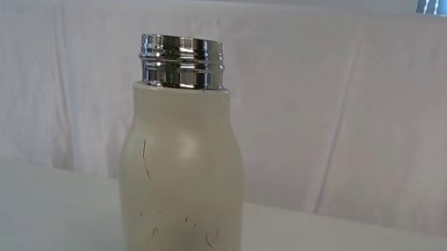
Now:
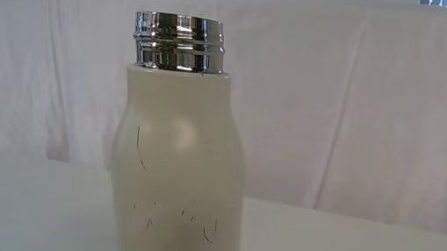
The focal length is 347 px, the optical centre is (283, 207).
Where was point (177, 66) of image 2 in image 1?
[180, 84]
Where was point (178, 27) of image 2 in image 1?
[181, 48]
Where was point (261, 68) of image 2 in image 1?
[261, 76]
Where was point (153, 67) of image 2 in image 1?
[157, 85]
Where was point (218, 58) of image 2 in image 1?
[218, 75]
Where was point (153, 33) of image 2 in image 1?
[157, 54]
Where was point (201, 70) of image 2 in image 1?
[202, 87]
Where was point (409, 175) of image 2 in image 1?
[407, 179]
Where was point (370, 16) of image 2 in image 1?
[366, 25]
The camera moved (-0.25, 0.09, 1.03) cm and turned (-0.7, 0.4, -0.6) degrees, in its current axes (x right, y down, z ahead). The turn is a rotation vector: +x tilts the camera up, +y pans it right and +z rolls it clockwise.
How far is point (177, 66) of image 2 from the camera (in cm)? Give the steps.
Same point in image 1: (180, 84)
Lens distortion: small
With the camera's turn undone = (180, 84) rotated by (0.7, -0.4, 0.6) degrees = (178, 78)
Disparity in y = 78 - 66 = 12 px
Pixels from centre = 78 - 207 = -129 px
Depth = (focal length · move down - pixels from centre · move ahead) / disparity = (347 · 0.09 - (-129) · 1.03) / 12 = (31.23 - (-132.87)) / 12 = 164.1 / 12 = 13.7 cm
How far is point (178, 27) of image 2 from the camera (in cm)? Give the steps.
Same point in image 1: (181, 48)
Lens distortion: small
With the camera's turn undone = (181, 48) rotated by (0.7, -0.4, 0.6) degrees = (179, 41)
Disparity in y = 41 - 27 = 14 px
Pixels from centre = 41 - 207 = -166 px
Depth = (focal length · move down - pixels from centre · move ahead) / disparity = (347 · 0.09 - (-166) · 1.03) / 14 = (31.23 - (-170.98)) / 14 = 202.21 / 14 = 14.4 cm
